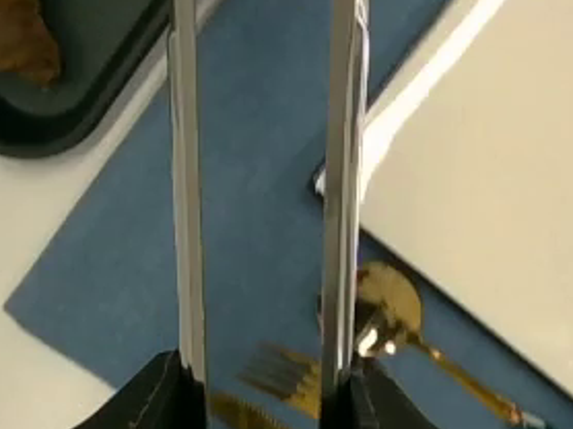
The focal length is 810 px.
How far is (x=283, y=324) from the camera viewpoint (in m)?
0.347

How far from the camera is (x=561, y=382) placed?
0.325 meters

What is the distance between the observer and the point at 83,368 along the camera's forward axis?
0.364 meters

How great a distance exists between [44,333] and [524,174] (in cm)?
21.7

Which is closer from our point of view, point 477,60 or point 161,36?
point 477,60

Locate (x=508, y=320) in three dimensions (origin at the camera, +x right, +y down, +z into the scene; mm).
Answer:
(90, 43, 324)

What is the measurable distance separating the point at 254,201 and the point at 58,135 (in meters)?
0.084

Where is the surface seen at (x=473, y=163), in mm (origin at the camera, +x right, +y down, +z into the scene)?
(73, -19, 316)

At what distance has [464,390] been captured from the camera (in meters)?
0.341

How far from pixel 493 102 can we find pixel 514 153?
22 mm

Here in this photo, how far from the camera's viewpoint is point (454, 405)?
34.3 centimetres

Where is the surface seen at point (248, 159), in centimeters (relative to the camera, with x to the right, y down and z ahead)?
(-1.6, -2.2, 33.7)

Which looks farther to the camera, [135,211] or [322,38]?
[135,211]

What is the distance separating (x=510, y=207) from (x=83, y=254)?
7.11 inches

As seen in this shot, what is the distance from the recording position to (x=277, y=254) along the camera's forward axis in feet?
1.123

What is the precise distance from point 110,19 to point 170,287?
114 mm

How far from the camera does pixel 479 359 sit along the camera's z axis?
1.106 feet

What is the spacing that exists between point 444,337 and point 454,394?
0.027 meters

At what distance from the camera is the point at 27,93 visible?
346 millimetres

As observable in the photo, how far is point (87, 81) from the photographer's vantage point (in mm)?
341

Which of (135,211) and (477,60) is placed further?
(135,211)
